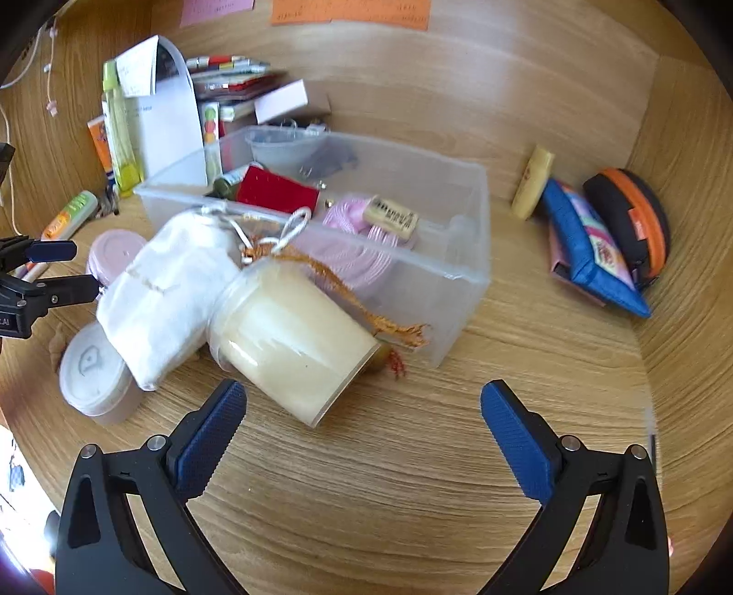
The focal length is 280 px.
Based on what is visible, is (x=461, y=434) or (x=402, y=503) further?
(x=461, y=434)

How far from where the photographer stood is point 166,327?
0.102m

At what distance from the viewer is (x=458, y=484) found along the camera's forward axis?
12.4cm

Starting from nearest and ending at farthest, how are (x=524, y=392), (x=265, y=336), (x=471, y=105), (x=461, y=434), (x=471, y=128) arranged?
1. (x=265, y=336)
2. (x=461, y=434)
3. (x=524, y=392)
4. (x=471, y=105)
5. (x=471, y=128)

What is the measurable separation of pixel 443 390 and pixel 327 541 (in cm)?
11.0

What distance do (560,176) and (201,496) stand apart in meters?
0.495

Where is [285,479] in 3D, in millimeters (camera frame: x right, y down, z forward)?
(-39, 89, 120)

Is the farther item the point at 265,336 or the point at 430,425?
the point at 430,425

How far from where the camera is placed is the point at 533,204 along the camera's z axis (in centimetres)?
29.5

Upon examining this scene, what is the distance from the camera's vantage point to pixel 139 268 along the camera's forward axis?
12.8 centimetres

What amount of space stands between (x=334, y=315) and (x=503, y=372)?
0.416 ft

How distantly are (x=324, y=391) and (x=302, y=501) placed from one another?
0.066 metres

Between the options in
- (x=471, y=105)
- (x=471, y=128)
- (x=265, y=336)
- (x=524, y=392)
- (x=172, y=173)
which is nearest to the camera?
(x=265, y=336)

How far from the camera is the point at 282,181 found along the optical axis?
9.86 inches

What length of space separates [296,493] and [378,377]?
8.3 cm

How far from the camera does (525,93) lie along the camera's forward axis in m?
0.234

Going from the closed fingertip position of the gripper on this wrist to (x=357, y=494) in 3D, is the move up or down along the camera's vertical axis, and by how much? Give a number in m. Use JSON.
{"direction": "down", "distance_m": 0.059}

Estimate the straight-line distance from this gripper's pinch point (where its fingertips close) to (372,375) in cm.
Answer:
3.7

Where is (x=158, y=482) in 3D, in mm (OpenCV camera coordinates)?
(-50, 44, 45)

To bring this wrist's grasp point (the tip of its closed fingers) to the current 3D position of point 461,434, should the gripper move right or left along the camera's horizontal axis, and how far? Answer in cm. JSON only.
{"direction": "right", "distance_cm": 5.7}

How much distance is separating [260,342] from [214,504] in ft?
0.308

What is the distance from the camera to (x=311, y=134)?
0.807ft

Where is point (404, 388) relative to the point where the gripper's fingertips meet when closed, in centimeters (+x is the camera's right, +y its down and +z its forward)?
(2.4, 1.4, 3.2)

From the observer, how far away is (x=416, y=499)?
0.388 feet

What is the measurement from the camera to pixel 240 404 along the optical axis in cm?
9.9

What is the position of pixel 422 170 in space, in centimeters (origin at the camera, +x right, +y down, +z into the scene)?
(5.6, -12.3, 23.7)

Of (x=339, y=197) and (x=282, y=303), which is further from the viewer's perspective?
(x=339, y=197)
